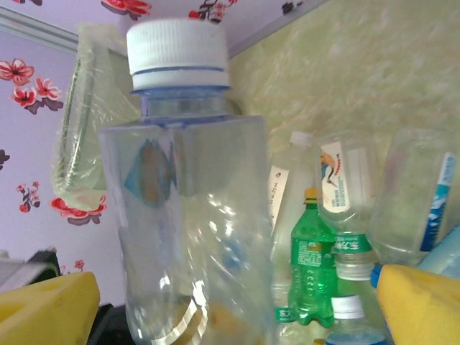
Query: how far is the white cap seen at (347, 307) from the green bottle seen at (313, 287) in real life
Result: It's about 4.1 centimeters.
